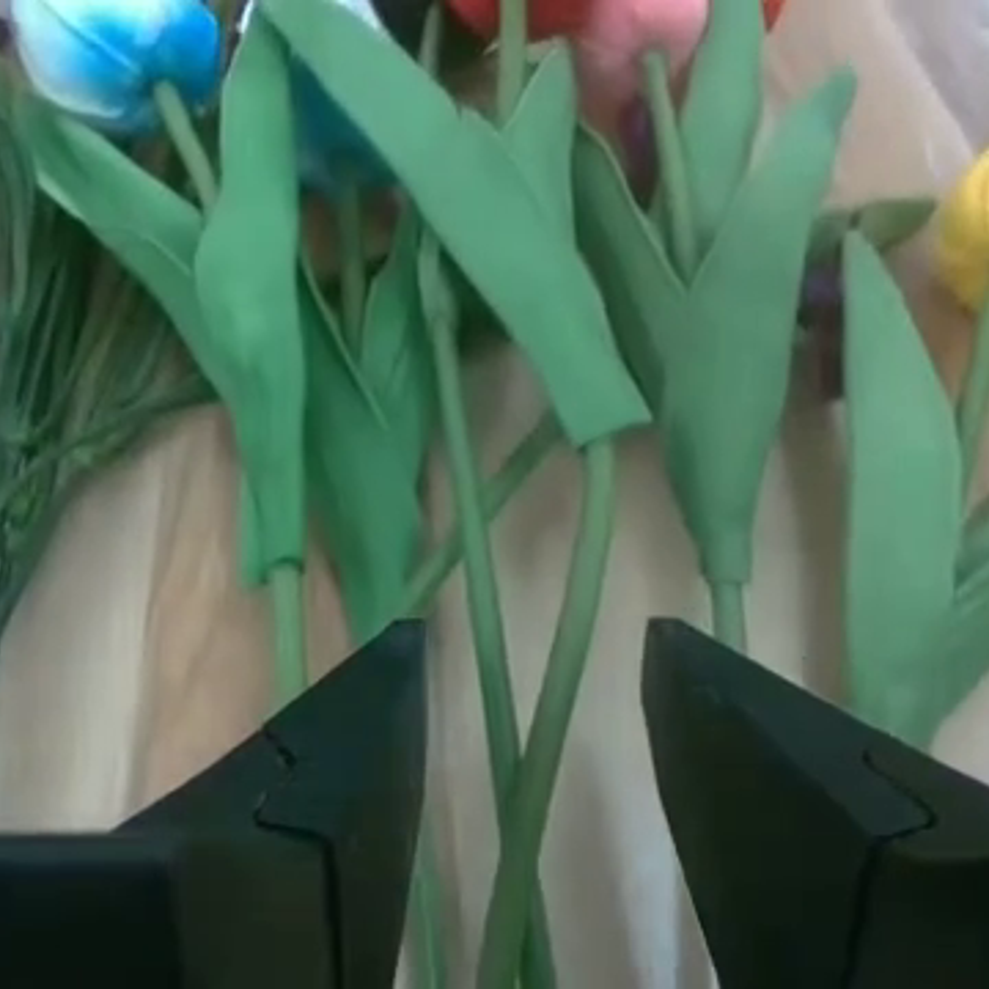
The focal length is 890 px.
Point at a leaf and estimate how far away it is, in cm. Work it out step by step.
Pixel: (905, 462)
Endpoints: (850, 484), (960, 484)
Apparent size = 960 − 850 = 110 px
Physical size ≈ 1.8 cm
Distance from the camera = focal length × physical size ÷ apparent size = 890 × 1.8 ÷ 110 = 14.6 cm
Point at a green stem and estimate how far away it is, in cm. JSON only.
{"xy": [660, 108], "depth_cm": 16.9}
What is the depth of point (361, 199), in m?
0.16
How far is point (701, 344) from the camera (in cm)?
13.9
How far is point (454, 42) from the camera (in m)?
0.20
